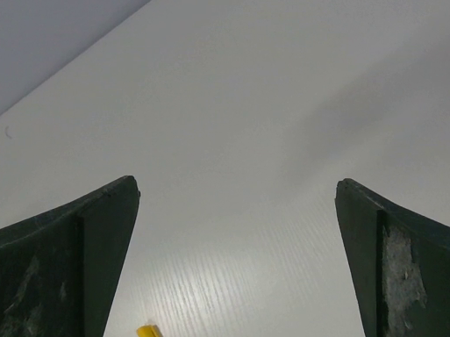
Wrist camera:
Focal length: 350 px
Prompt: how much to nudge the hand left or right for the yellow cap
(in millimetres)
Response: left by 91

